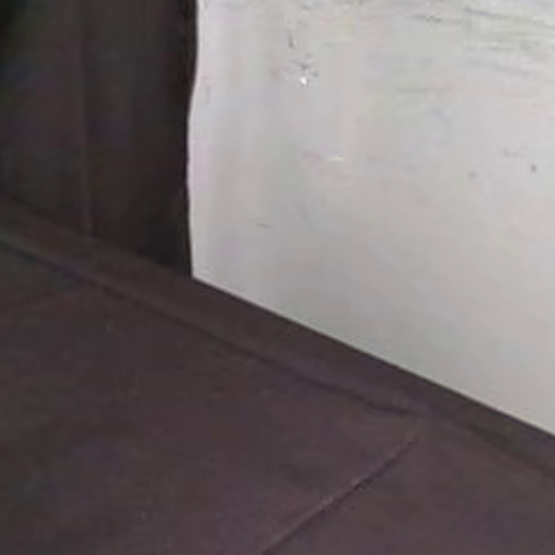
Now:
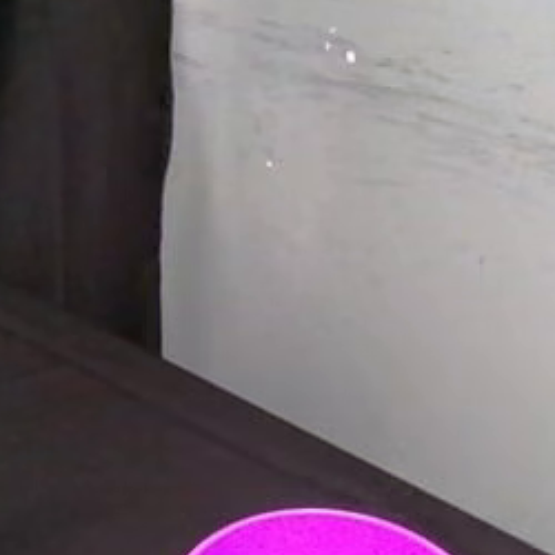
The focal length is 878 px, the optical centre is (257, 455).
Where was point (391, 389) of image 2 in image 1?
[438, 317]
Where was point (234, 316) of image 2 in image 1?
[270, 248]
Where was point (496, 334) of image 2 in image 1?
[551, 248]
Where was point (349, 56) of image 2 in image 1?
out of view
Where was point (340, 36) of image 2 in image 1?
out of view
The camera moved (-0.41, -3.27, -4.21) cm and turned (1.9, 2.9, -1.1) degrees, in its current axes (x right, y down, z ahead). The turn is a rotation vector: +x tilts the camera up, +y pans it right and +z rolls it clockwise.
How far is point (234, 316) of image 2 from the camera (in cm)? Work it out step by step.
Same point in image 1: (270, 248)
Lens distortion: small
With the camera's turn undone = (270, 248) rotated by (-1.9, -2.9, 1.1) degrees = (229, 278)
Disparity in y = 278 - 316 = -38 px
Pixels from centre = 278 - 455 = -177 px
Depth = (focal length · move down - pixels from centre · move ahead) / disparity = (878 · (-3.27) - (-177) · (-4.21)) / (-38) = (-2871.06 - 745.17) / (-38) = -3616.23 / (-38) = 95.2 cm
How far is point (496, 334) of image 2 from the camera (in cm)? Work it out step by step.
Same point in image 1: (551, 248)
Lens distortion: small
With the camera's turn undone = (551, 248) rotated by (-1.9, -2.9, 1.1) degrees = (504, 287)
Disparity in y = 287 - 334 = -47 px
Pixels from centre = 287 - 455 = -168 px
Depth = (focal length · move down - pixels from centre · move ahead) / disparity = (878 · (-3.27) - (-168) · (-4.21)) / (-47) = (-2871.06 - 707.28) / (-47) = -3578.34 / (-47) = 76.1 cm
